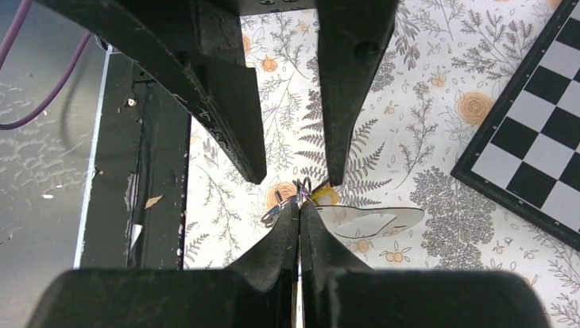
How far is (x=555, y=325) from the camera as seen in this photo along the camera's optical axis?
11.97 inches

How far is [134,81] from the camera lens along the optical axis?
45.8cm

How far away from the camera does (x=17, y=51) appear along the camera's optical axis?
51.5 cm

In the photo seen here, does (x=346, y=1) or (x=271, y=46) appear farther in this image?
(x=271, y=46)

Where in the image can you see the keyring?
(371, 220)

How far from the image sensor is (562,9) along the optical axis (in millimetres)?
370

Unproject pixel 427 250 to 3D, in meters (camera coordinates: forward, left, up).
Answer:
(0.342, -0.139, -0.088)

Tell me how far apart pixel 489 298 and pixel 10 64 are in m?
0.658

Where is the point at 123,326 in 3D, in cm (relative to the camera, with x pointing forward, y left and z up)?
(3.1, 1.5, -1.5)

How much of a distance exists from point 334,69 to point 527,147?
1.049 ft

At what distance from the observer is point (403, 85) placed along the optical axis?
39.8 centimetres

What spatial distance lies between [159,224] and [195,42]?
0.322 metres

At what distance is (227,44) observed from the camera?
0.464 feet

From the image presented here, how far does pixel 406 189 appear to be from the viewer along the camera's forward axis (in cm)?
36.3

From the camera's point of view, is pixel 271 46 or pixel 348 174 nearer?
pixel 348 174

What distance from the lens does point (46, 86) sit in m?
0.486

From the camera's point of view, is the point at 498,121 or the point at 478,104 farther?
the point at 478,104

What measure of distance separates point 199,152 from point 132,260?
14.2cm
